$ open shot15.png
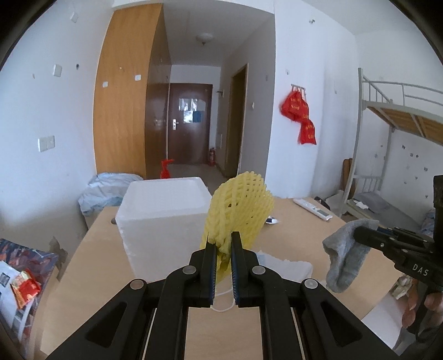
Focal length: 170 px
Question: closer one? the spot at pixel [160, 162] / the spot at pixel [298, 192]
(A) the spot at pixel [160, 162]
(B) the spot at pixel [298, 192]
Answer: (B)

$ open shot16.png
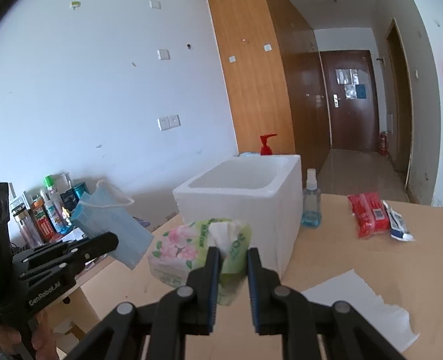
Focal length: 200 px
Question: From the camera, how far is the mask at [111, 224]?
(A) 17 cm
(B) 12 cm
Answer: (A)

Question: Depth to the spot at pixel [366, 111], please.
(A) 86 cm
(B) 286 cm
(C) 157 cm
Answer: (B)

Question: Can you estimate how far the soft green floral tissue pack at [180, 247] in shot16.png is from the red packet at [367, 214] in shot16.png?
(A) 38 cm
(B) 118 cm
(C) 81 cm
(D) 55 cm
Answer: (A)

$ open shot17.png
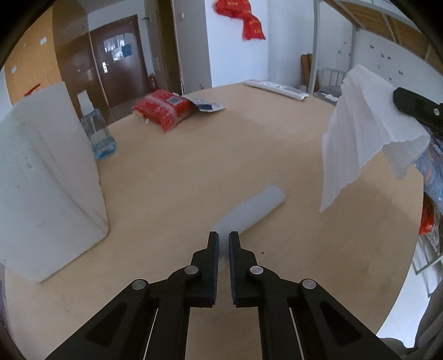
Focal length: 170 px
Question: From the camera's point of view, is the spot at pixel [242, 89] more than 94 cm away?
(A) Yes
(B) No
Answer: (B)

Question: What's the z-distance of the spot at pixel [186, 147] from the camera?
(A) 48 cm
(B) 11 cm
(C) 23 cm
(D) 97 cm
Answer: (C)

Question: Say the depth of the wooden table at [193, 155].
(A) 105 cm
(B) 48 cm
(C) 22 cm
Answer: (C)

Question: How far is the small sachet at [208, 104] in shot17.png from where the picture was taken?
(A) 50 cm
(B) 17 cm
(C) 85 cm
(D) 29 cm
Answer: (D)

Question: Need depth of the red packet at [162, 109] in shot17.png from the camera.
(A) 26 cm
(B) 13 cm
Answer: (A)

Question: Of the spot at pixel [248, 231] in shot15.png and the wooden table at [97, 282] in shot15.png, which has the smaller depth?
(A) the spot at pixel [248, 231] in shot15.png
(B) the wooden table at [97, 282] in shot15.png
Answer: (A)

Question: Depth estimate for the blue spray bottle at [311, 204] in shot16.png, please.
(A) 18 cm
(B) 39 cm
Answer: (B)

